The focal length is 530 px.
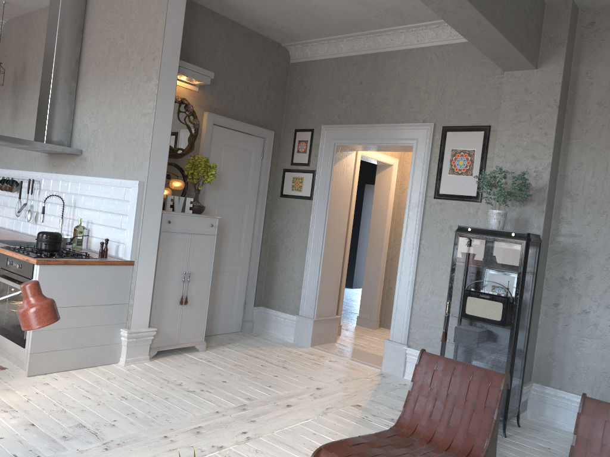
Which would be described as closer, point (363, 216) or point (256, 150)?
point (256, 150)

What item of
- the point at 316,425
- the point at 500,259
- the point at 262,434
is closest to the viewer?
the point at 262,434

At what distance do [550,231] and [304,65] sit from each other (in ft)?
10.8

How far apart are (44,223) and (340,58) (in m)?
3.50

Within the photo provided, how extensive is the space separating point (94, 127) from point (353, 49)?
270cm

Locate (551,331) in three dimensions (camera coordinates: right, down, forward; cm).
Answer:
(178, 82, 419)

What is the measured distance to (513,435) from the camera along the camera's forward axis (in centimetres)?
381

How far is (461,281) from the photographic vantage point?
13.2ft

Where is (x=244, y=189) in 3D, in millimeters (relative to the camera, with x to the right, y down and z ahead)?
(-909, -426, 5761)

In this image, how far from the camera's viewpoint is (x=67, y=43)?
16.5 ft

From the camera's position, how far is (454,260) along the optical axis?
4.07 m

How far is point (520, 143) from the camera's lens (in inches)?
167

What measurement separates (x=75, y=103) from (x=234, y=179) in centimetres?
169

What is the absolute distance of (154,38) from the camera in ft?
14.4

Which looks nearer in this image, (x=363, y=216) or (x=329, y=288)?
(x=329, y=288)

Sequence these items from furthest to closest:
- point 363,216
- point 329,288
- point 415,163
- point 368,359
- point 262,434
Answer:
point 363,216, point 329,288, point 368,359, point 415,163, point 262,434

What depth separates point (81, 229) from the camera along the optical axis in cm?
467

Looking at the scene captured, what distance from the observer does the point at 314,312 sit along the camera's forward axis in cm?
569

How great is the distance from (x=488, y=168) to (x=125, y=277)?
3199 mm

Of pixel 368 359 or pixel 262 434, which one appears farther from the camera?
pixel 368 359

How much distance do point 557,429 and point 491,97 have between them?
9.09ft

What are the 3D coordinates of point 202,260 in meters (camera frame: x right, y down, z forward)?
(-1.17, 0.30, 4.91)

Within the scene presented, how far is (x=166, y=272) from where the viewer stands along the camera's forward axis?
182 inches
